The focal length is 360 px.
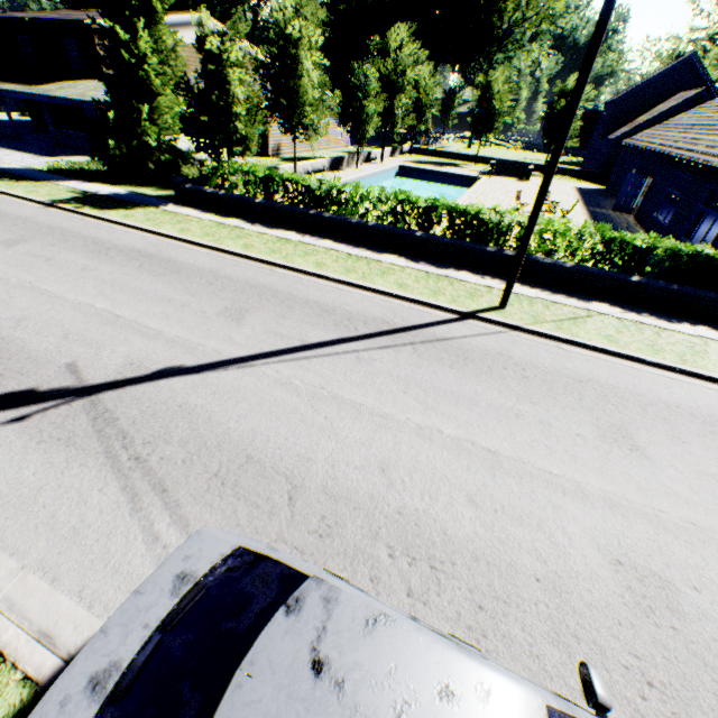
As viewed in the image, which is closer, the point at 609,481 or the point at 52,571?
the point at 52,571

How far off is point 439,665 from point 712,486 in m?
5.92

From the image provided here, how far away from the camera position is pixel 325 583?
246cm

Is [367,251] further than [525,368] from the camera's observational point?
Yes

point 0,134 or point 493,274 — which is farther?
point 0,134

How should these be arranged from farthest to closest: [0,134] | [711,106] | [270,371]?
[0,134] → [711,106] → [270,371]

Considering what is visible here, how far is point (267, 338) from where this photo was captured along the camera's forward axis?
7.66m

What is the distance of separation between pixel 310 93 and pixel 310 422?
18.4 metres

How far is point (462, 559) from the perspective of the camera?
4223 millimetres

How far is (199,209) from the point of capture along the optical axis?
48.7 ft

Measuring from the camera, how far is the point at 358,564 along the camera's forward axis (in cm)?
407

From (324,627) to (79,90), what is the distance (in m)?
32.9

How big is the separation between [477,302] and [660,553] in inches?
263

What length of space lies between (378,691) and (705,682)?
3.80 m

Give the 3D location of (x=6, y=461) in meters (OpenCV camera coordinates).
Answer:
(-4.67, 1.36, 4.75)

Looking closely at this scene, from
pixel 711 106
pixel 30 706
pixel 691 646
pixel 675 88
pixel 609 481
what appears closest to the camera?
pixel 30 706

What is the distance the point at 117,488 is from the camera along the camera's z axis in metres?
4.58

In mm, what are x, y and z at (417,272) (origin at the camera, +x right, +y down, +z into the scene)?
(1846, -2725, 11250)

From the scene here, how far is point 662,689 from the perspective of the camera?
3.40 metres

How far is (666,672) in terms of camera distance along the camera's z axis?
351 centimetres

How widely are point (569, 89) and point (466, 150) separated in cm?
2088

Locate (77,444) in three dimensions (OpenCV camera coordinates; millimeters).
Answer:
(-3963, 1210, 5062)

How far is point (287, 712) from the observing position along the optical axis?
187 cm
